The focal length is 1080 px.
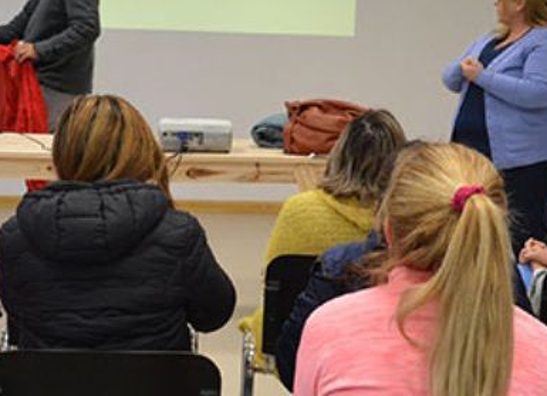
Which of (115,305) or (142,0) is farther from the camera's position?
(142,0)

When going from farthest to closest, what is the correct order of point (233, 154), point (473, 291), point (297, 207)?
point (233, 154), point (297, 207), point (473, 291)

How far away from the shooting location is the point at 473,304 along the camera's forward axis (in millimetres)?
1483

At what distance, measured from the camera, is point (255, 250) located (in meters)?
6.35

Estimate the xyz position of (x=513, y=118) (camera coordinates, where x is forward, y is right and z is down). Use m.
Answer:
(4.30, 0.96, -0.32)

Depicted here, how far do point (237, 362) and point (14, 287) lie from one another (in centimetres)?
215

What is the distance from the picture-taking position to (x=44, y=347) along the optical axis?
7.29 ft

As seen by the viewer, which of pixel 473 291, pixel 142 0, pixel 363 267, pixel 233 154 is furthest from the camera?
pixel 142 0

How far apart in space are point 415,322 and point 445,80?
10.1 ft

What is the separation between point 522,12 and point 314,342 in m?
3.06

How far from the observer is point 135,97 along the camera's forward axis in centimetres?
719

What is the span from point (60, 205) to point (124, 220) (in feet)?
0.45

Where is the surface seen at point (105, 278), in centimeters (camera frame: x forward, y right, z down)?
(218, -34, 16)

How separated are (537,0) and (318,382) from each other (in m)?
3.11

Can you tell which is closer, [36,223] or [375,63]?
[36,223]

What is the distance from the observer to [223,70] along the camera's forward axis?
7216 millimetres

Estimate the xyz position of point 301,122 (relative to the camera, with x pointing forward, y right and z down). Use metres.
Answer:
(4.43, 0.12, -0.31)

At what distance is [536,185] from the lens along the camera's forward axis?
14.4 ft

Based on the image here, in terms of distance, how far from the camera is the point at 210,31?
23.5ft

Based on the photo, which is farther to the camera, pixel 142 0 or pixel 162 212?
pixel 142 0

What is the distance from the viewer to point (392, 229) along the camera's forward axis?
162 centimetres

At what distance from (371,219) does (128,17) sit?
4.66 meters

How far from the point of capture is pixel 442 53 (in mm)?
7258
